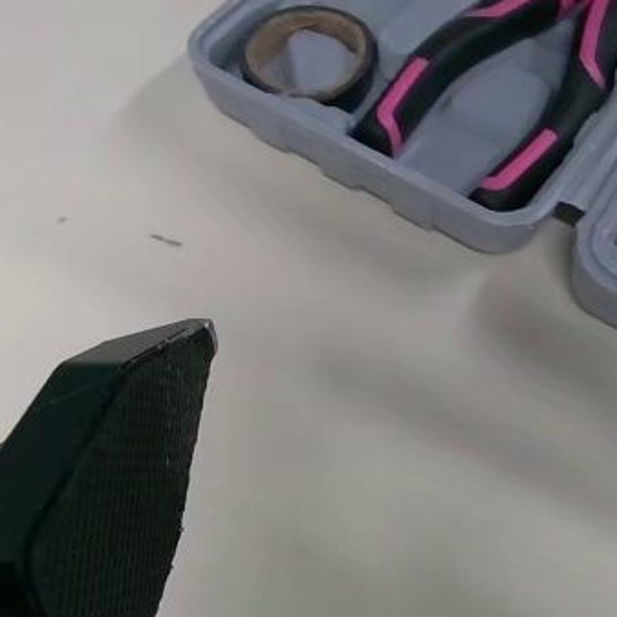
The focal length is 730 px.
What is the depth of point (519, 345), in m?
0.190
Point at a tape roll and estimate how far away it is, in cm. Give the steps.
Position in the image: (339, 24)
Endpoints: (247, 38), (373, 68)
Span in the image = √((373 − 247)² + (68 − 38)²) = 130 px
True span ≈ 4.2 cm
Depth = focal length × true span ÷ span in the image = 730 × 4.2 ÷ 130 = 23.6 cm
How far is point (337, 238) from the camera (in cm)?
20.6
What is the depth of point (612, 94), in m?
0.220
